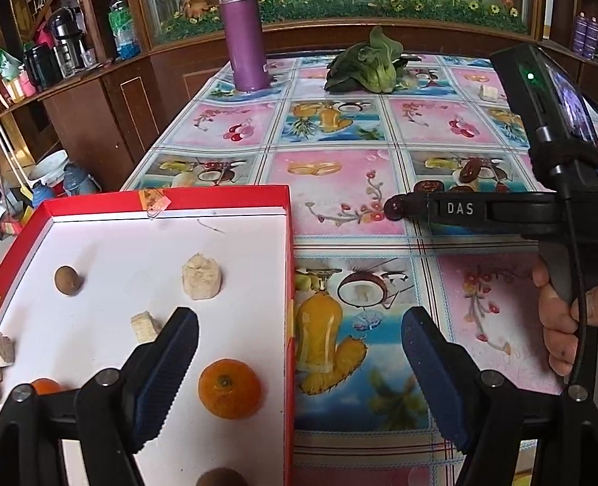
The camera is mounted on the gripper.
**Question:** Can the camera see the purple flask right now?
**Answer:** Yes

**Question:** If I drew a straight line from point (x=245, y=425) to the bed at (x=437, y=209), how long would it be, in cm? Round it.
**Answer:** Not in the image

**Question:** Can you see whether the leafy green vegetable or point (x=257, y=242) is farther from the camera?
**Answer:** The leafy green vegetable

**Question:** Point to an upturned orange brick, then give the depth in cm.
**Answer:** No upturned orange brick in this image

